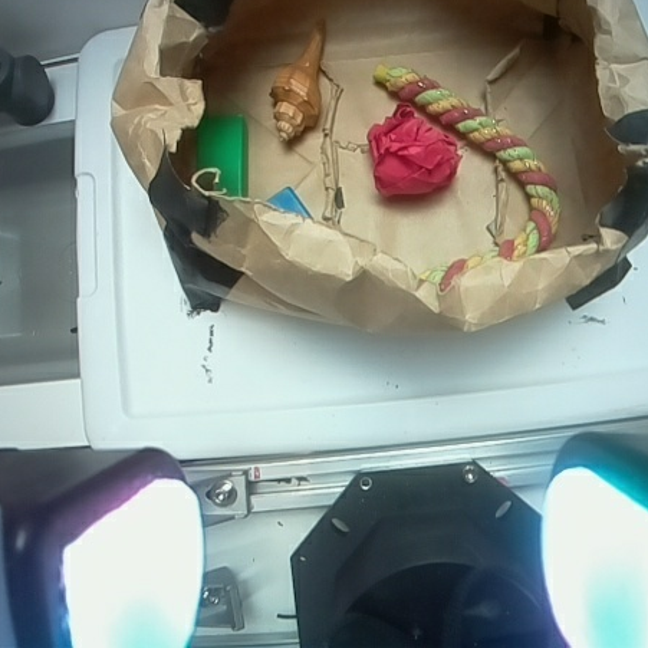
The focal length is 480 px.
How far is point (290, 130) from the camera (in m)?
0.295
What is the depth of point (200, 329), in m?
0.299
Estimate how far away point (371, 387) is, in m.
0.292
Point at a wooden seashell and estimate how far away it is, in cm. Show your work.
Location: (296, 88)
Edge pixels: (275, 79), (318, 81)
Span in the image = √((318 − 275)² + (81 − 79)²) = 43 px
Actual span ≈ 2.7 cm
Depth = focal length × actual span ÷ span in the image = 480 × 2.7 ÷ 43 = 30.1 cm
